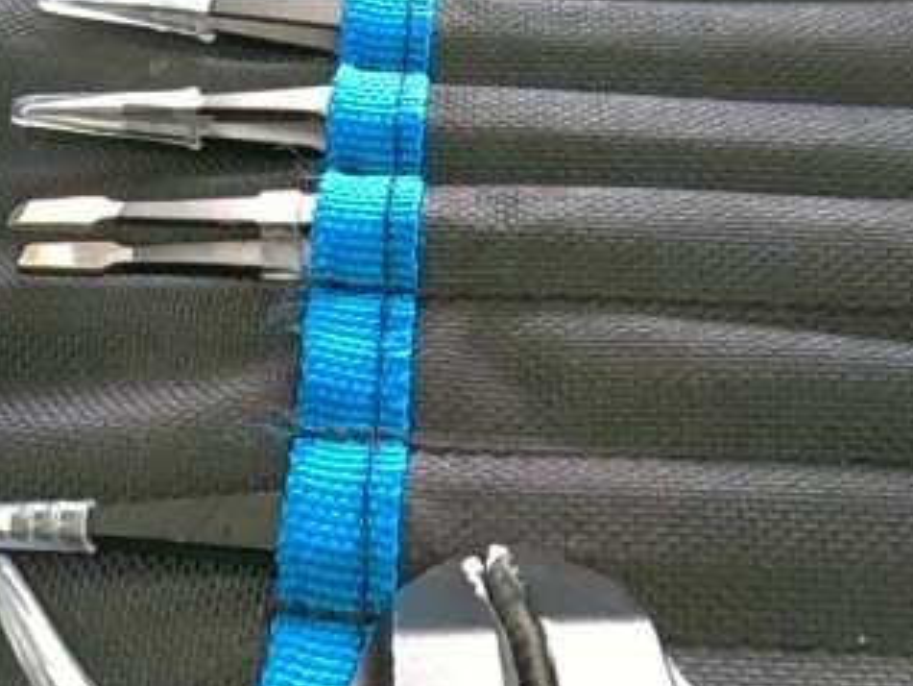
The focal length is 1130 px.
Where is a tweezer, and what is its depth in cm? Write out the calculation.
Position in the image: (300, 21)
Opposite edges: (49, 13), (340, 20)
Apparent span = sqrt((340 - 49)^2 + (20 - 13)^2) = 291 px
Physical span: about 4.0 cm
Distance = focal length * physical span / apparent span = 1130 * 4.0 / 291 = 15.5 cm
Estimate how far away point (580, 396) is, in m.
0.117
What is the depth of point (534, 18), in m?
0.144
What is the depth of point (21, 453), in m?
0.116
